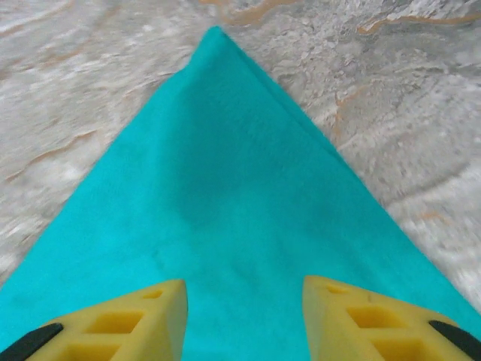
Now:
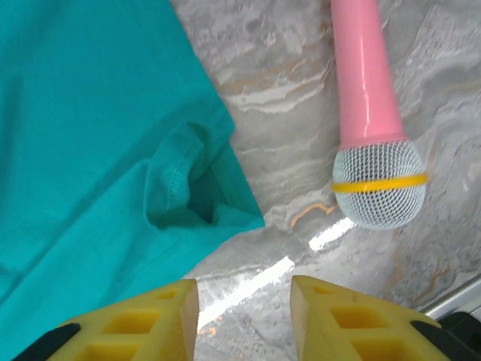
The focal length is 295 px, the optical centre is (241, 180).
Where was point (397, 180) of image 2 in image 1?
out of view
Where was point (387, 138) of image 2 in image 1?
out of view
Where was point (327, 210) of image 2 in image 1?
out of view
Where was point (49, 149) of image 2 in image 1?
out of view
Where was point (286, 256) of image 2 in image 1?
out of view
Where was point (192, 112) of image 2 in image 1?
out of view
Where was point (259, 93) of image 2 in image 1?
out of view
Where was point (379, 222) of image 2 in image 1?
out of view
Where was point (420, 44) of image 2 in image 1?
out of view
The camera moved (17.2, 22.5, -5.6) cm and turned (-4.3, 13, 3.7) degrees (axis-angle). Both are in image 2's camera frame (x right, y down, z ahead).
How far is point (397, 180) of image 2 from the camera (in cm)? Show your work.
Same point in image 1: out of view, so can't triangulate
Depth ≈ 14.9 cm
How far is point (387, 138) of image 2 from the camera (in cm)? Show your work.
Same point in image 1: out of view, so can't triangulate
Depth ≈ 15.5 cm
